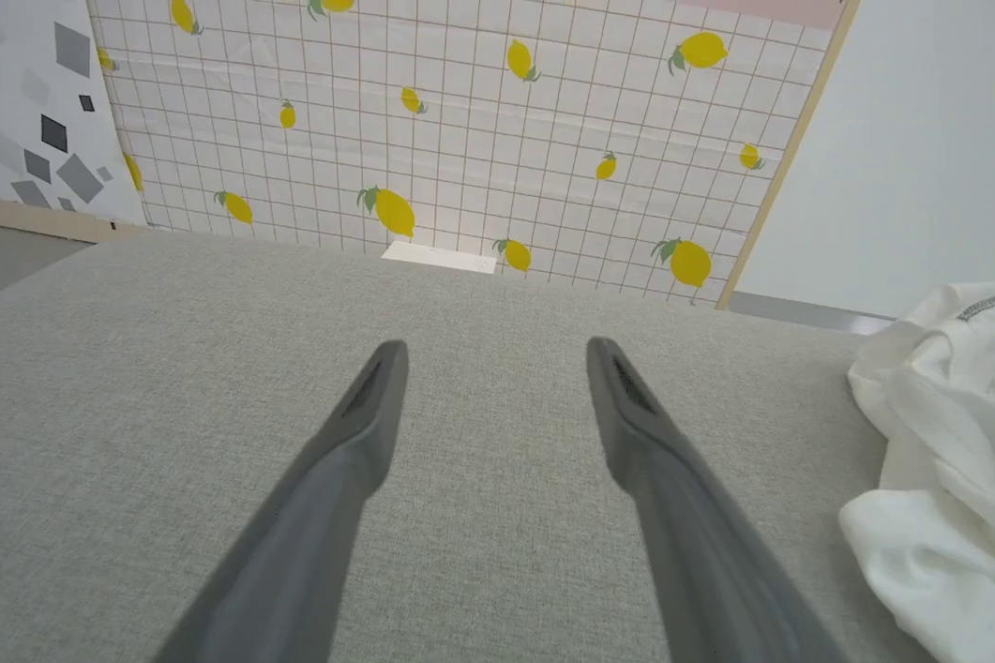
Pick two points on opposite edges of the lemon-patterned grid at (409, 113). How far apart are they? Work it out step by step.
Physical size ≈ 123.8 cm
Edge pixels: (112, 71), (778, 166)
Apparent size = √((778 - 112)² + (166 - 71)²) = 673 px
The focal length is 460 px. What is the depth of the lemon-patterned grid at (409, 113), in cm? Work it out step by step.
Depth = focal length × physical size / apparent size = 460 × 123.8 / 673 = 84.6 cm
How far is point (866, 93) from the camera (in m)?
0.84
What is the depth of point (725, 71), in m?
0.72
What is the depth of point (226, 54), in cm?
82.1
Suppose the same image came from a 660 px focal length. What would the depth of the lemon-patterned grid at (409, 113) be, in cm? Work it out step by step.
Depth = focal length × physical size / apparent size = 660 × 123.8 / 673 = 121.4 cm
